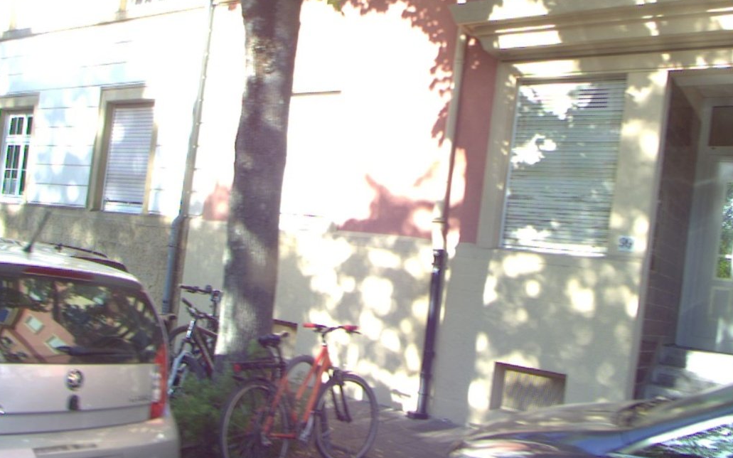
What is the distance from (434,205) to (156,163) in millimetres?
4857

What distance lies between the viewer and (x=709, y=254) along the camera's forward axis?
818 centimetres

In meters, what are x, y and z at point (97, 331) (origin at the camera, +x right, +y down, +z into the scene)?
(-1.25, 0.46, 3.21)

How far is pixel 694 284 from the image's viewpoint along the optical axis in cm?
823

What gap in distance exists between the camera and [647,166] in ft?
22.1

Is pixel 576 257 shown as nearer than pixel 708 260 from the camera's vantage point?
Yes

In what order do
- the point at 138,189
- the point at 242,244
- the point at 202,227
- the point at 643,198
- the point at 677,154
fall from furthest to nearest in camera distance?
the point at 138,189 → the point at 202,227 → the point at 677,154 → the point at 643,198 → the point at 242,244

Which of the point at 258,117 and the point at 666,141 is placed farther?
the point at 666,141

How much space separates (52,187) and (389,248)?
23.2 ft

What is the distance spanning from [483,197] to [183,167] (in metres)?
4.84

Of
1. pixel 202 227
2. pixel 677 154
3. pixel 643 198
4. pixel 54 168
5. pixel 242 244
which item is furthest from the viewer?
pixel 54 168

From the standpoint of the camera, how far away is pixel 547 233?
7307 millimetres

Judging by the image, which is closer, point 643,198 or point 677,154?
point 643,198

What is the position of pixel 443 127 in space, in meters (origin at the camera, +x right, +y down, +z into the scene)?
(0.86, -1.08, 7.94)

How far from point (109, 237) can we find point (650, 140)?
26.4 feet

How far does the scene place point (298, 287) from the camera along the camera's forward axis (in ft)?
28.9

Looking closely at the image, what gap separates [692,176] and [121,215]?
8148 millimetres

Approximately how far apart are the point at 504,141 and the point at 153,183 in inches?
221

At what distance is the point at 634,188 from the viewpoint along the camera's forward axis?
6752mm

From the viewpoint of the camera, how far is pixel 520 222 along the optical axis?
295 inches

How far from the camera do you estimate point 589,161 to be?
715 cm

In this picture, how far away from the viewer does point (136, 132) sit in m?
11.3

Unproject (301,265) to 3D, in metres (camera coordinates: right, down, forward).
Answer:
(-0.81, 0.45, 8.81)
